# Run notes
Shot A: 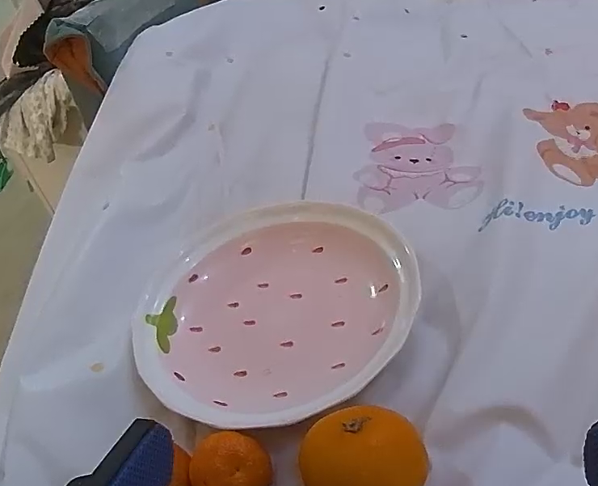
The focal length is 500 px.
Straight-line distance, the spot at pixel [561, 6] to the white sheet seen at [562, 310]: 63.5 centimetres.
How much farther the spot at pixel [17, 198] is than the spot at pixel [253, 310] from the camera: 170.2 centimetres.
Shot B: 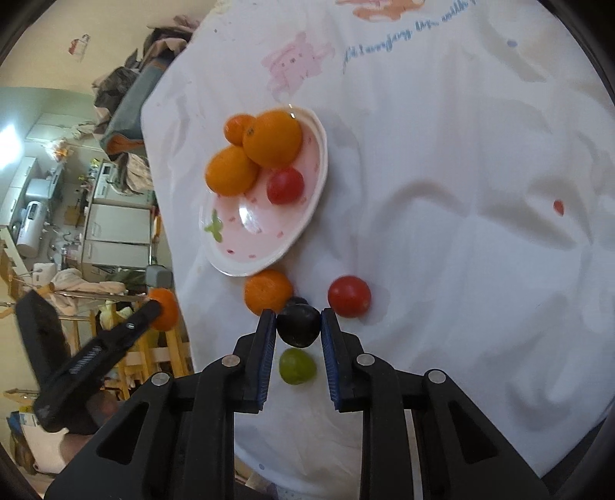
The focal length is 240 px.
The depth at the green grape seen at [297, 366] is 17.7 centimetres.
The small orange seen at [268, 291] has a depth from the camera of 19.9 centimetres.
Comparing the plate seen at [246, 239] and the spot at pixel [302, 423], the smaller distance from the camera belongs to the spot at pixel [302, 423].
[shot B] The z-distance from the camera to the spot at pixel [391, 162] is 15.2 centimetres.
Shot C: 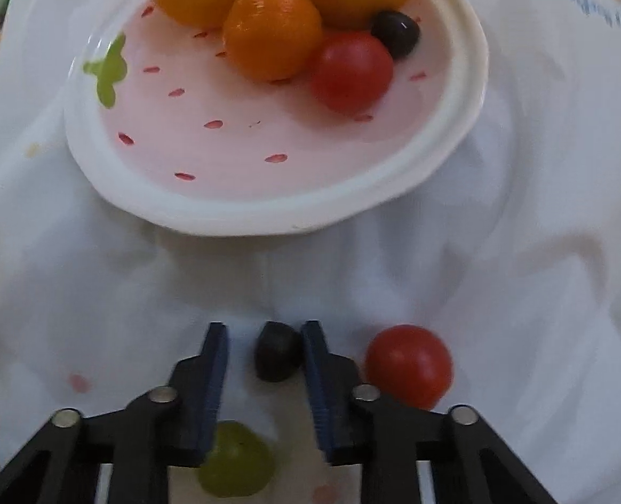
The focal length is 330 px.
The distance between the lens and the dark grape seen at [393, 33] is 11.1 centimetres.
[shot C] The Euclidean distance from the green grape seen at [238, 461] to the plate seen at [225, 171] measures 11.4 centimetres.
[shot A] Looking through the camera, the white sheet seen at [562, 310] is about 26.8 centimetres away.
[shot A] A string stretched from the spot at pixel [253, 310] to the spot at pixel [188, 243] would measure 10.3 centimetres.
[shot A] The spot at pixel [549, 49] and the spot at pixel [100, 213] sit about 54.6 centimetres from each other.
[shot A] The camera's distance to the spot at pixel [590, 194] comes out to 34.2 centimetres.
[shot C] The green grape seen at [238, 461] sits 10.1 centimetres from the camera.
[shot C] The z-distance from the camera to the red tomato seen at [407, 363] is 9.9 centimetres.
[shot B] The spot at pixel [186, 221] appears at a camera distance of 32.8 centimetres.
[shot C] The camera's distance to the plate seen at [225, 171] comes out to 12.7 centimetres.
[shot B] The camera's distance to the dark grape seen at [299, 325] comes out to 11.6 centimetres.
